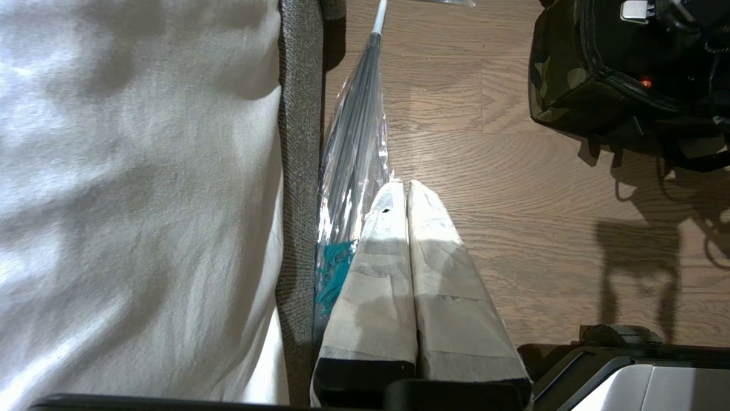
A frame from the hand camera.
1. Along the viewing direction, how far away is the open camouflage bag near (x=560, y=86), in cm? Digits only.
56.9
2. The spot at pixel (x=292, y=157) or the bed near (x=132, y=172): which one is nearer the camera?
bed near (x=132, y=172)
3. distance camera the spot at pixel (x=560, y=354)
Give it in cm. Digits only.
60.2
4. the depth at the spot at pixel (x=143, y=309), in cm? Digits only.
13.6
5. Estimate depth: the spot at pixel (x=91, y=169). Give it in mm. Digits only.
117
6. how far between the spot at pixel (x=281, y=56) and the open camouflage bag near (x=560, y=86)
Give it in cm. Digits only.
42.7
